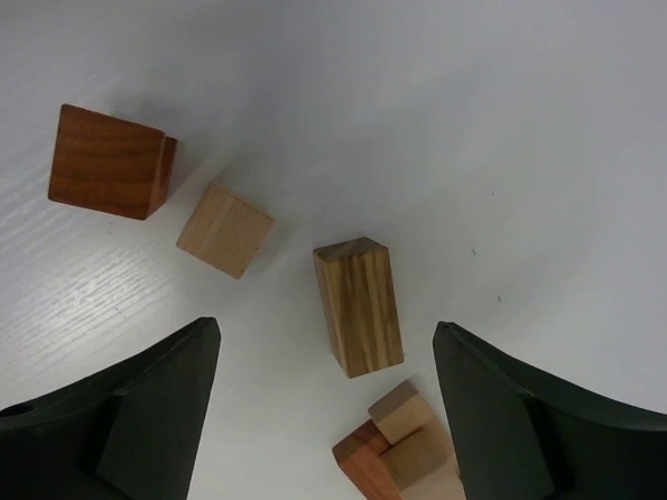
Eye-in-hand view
> With the camera held level facing south, which way from centre lies the tan cube at (225, 230), west or east?
(A) east
(B) west
(A)
> Which is nearer the right edge of the frame, the tan cube at (225, 230) or the reddish-brown block at (111, 161)?
(A) the tan cube
(B) the reddish-brown block
(A)
